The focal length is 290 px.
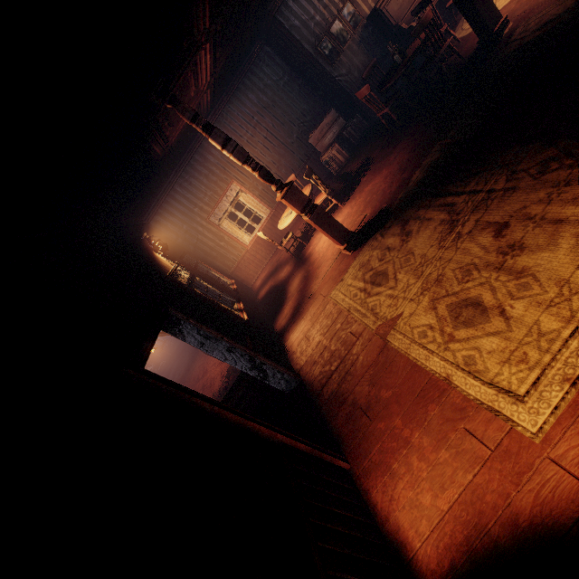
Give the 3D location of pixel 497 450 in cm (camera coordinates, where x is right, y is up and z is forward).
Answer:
(144, -111, 201)

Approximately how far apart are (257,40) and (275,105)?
5.46 feet

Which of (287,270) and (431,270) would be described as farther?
(287,270)

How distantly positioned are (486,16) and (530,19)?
26.8 inches

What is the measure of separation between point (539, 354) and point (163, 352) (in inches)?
1125

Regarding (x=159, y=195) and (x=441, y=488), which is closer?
(x=441, y=488)

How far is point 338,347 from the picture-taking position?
412cm

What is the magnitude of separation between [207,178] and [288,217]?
339 cm

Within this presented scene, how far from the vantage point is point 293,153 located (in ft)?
31.2

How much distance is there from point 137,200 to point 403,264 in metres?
6.24

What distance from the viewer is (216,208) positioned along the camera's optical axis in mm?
9258

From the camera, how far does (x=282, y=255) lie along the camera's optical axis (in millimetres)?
9008

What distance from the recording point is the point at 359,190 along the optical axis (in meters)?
6.70

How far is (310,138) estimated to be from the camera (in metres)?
8.77

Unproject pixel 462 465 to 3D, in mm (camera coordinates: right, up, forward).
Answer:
(1273, -1293, 2127)

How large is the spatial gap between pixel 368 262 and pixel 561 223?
242 cm

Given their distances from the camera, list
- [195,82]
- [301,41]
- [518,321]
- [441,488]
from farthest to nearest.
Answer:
[301,41], [195,82], [518,321], [441,488]

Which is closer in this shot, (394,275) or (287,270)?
(394,275)

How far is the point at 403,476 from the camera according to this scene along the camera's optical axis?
2.43 m

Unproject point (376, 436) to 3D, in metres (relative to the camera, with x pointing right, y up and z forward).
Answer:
(0.86, -1.44, 2.84)

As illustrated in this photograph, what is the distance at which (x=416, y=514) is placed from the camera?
220 centimetres

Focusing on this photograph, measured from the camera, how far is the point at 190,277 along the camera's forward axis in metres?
6.31

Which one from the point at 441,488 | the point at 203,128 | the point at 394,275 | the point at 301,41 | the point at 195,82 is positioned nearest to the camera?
the point at 441,488
